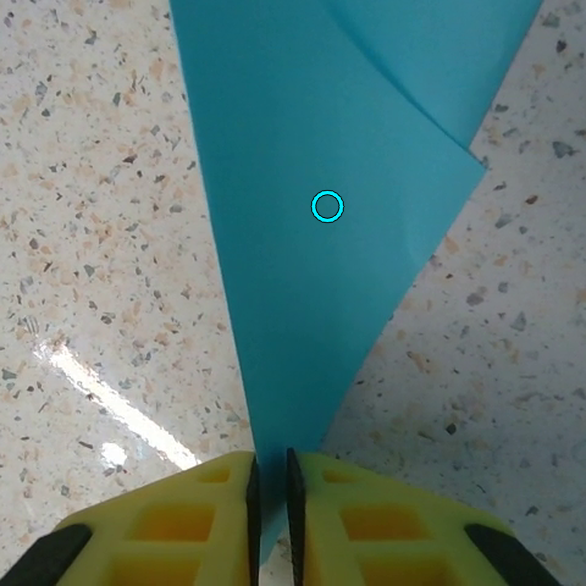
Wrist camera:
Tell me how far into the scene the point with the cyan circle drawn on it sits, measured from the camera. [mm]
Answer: 105mm.
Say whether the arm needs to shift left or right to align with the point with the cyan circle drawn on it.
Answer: Right.
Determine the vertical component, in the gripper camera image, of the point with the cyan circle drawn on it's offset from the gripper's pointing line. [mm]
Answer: Up 44mm.
